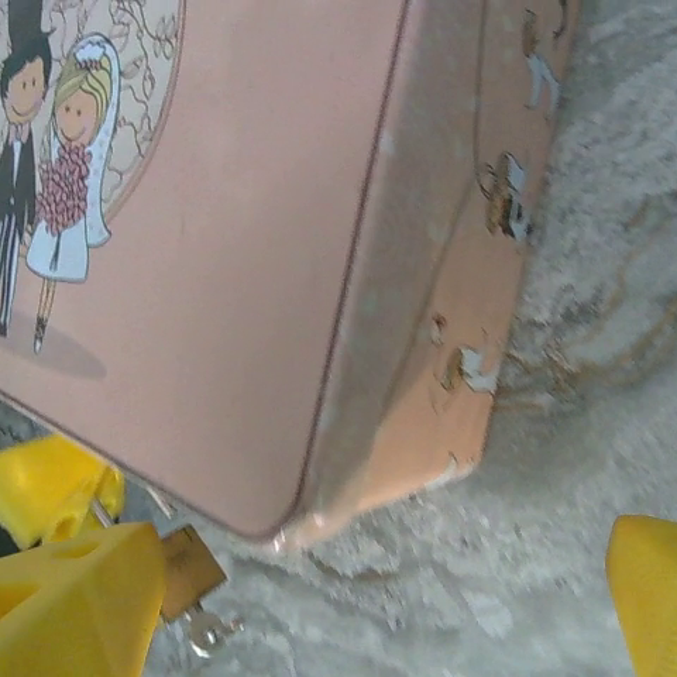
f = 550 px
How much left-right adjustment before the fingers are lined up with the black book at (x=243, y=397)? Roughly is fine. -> I don't see any black book in this image.
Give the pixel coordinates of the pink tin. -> (x=210, y=282)
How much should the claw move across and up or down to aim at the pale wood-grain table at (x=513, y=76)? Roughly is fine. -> I'd need a view that shows the pale wood-grain table, and this one doesn't.
